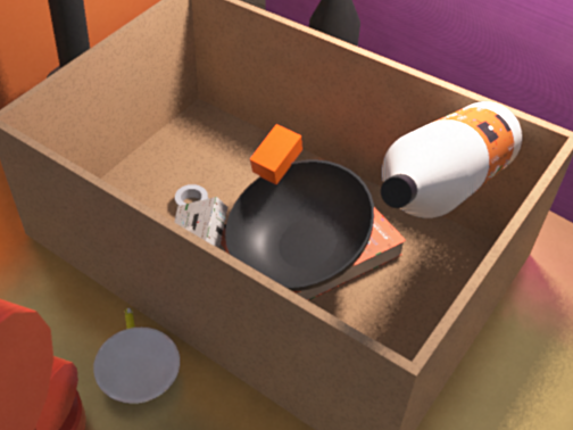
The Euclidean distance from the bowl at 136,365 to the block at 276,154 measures thirteen inches.
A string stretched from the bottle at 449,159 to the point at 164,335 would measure sixteen inches.
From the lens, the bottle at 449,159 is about twenty-nine inches away.
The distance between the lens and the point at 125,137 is forty-five inches.
